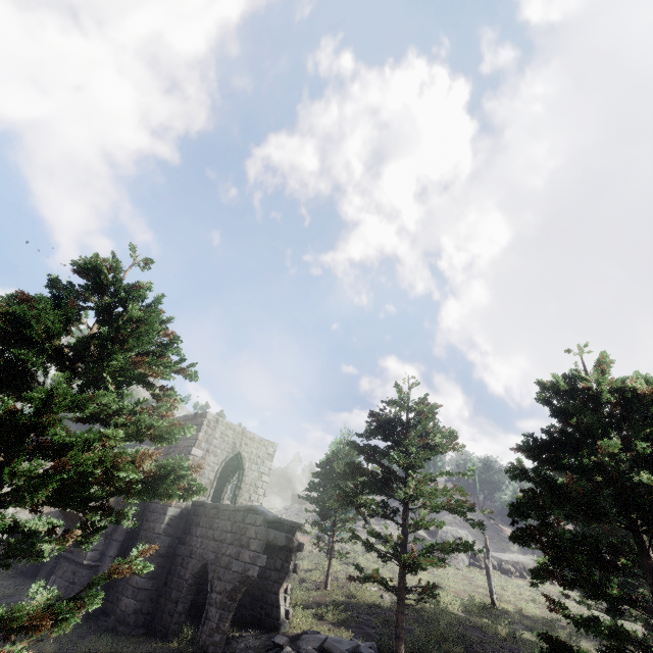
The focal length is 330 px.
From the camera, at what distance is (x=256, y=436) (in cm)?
2156

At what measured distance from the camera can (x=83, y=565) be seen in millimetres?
15180

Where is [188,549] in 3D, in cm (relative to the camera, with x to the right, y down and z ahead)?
(-660, 1064, 1558)

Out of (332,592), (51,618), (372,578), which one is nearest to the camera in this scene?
(51,618)

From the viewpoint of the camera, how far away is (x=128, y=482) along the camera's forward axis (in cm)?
586

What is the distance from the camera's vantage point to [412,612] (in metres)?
18.8

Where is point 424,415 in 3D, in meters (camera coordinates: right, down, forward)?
(4.34, 3.93, 14.38)

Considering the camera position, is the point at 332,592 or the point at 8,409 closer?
the point at 8,409

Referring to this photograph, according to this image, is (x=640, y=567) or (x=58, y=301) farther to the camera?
(x=640, y=567)

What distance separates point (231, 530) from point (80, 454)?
12897mm

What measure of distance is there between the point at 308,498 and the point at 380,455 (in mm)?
8386

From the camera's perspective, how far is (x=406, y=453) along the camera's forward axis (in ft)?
49.8

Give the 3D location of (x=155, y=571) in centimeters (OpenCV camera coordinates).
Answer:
(-797, 1145, 1523)

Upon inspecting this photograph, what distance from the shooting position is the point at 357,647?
11.4 metres

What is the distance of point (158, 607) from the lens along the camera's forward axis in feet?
48.2

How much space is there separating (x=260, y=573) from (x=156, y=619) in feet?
15.2

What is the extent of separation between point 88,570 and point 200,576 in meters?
5.70

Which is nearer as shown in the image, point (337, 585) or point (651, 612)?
point (651, 612)

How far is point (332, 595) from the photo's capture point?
19.4 metres

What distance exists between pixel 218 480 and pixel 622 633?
22920mm

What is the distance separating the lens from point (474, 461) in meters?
73.7

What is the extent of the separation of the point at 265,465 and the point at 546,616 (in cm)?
2267

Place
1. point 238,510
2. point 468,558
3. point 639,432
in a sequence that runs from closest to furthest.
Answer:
1. point 639,432
2. point 238,510
3. point 468,558
